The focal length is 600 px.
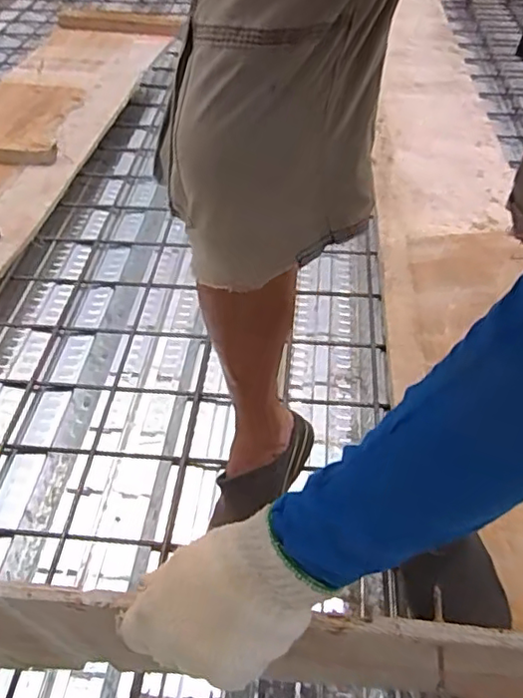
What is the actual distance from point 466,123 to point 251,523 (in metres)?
1.642

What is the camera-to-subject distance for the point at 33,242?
1.350 meters

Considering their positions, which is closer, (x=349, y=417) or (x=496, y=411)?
(x=496, y=411)

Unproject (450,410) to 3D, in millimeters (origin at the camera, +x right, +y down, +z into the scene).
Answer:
(81, 27, 258)

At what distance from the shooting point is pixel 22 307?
4.181ft

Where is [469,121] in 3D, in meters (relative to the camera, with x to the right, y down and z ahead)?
(0.560, -0.599, 1.758)

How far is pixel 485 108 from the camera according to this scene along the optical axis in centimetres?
183.9

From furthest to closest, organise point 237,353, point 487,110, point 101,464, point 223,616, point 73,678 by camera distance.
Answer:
point 487,110, point 101,464, point 73,678, point 237,353, point 223,616

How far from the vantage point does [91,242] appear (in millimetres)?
1339

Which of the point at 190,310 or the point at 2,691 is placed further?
the point at 190,310

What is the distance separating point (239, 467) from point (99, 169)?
120.9 cm

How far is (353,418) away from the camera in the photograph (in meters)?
1.055

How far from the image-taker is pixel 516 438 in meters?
0.244

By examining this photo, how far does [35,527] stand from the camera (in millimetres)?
877

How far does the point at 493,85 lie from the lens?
2.009 metres

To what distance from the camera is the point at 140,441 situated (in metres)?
0.995

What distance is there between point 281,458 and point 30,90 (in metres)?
1.514

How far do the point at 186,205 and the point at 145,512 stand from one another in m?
0.562

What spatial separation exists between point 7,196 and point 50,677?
42.38 inches

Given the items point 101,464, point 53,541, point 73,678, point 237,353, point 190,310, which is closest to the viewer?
point 237,353

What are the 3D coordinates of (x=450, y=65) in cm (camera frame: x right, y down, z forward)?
(61.5, -90.6, 215.4)

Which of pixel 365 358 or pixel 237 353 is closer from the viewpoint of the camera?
pixel 237 353

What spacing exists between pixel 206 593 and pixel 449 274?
995mm
